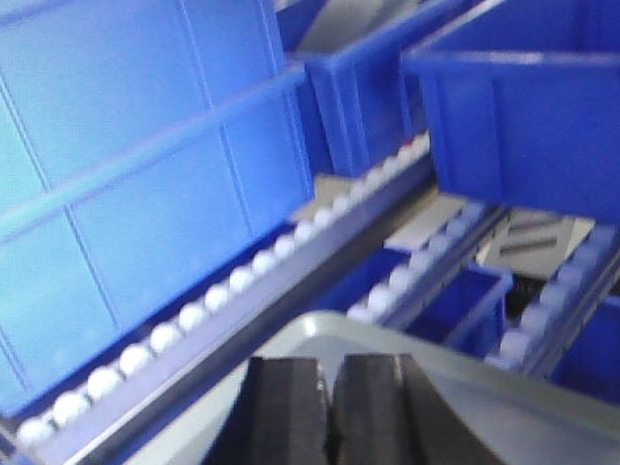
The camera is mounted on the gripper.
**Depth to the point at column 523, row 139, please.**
approx. 64.1 centimeters

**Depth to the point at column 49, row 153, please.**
approx. 54.8 centimeters

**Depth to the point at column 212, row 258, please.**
approx. 69.4 centimeters

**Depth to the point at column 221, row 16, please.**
approx. 62.6 centimeters

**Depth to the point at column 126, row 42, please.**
approx. 56.6 centimeters

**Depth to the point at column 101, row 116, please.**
approx. 56.9 centimeters

